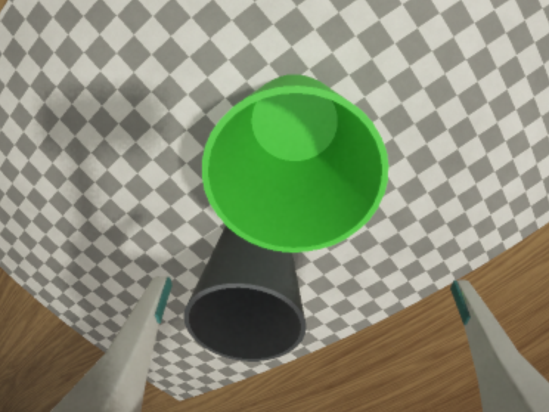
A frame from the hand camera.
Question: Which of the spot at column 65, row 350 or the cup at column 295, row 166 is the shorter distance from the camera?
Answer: The cup at column 295, row 166.

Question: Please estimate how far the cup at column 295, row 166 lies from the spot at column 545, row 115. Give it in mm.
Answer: 187 millimetres.

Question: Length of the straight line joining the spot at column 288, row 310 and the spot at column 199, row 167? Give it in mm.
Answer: 113 millimetres.

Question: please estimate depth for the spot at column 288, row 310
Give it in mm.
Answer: 247 millimetres.

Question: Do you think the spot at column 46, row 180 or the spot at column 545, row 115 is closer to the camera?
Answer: The spot at column 545, row 115.

